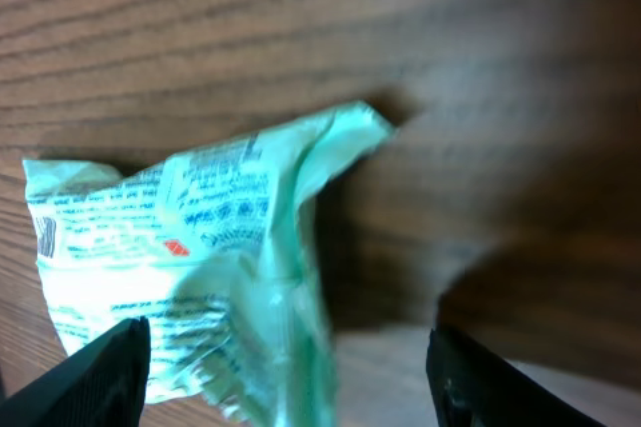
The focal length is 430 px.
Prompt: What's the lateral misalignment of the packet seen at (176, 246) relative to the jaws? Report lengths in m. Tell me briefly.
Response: Around 0.027 m to the left.

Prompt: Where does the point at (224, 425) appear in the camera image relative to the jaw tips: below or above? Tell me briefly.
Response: In the camera image, the point at (224, 425) is below the jaw tips.

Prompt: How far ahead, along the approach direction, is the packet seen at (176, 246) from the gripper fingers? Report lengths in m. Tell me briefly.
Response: 0.017 m in the pointing direction.

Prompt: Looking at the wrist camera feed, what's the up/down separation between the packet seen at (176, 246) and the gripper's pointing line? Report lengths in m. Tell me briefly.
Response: Roughly 0.014 m up.

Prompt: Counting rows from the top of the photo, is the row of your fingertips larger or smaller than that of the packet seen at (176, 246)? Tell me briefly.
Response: The row number is larger for the fingertips.

